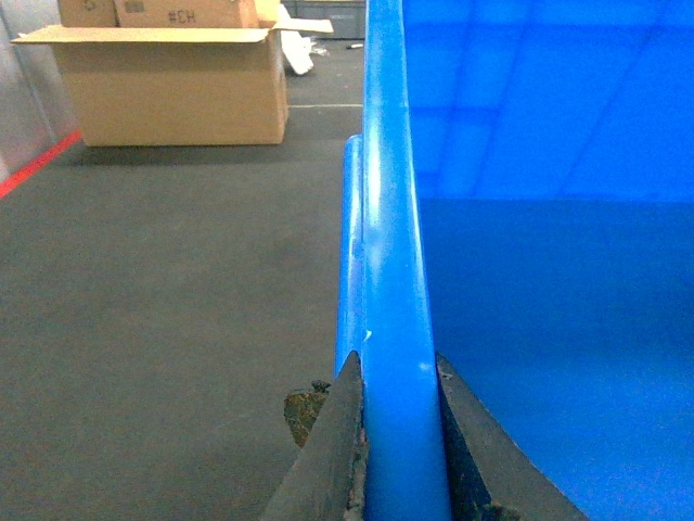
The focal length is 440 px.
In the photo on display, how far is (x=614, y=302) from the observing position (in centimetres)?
29.1

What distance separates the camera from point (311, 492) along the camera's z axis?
0.066 meters

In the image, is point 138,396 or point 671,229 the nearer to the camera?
point 671,229

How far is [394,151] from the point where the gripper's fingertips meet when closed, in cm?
7.0

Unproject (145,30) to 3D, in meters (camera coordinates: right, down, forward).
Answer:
(-0.379, -0.427, 0.781)

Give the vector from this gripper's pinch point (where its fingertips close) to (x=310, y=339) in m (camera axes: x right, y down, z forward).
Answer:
(-0.065, 0.061, 0.428)

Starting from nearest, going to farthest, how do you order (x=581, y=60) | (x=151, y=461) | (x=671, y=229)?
(x=581, y=60) → (x=671, y=229) → (x=151, y=461)

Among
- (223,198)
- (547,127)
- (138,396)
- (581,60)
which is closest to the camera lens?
(581,60)

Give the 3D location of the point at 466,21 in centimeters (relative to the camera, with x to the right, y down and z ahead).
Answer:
(5.5, -12.5, 22.0)

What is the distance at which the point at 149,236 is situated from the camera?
2.434 ft

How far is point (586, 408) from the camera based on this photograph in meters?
0.252

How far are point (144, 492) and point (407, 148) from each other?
0.383 m

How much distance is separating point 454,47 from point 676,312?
8.75 inches

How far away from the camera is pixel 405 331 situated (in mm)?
95

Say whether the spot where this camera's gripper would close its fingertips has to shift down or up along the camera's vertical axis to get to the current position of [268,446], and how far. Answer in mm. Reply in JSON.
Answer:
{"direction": "down", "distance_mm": 143}

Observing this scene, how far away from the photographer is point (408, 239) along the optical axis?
11.1 centimetres

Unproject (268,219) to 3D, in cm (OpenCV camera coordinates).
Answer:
(-16.0, -9.0, 78.8)

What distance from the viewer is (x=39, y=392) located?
46.3 centimetres

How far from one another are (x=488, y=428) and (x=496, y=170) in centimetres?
25.6

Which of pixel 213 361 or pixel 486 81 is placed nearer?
pixel 486 81

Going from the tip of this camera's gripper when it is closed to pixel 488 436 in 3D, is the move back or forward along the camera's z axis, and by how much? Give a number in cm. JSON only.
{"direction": "back", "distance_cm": 2.6}

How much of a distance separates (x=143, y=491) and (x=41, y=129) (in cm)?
94.5

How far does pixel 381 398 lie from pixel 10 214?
98.0 centimetres

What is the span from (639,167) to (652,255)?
6.3 centimetres

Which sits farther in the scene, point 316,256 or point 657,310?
point 316,256

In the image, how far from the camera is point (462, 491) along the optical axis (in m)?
0.081

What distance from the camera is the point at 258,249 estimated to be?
27.92 inches
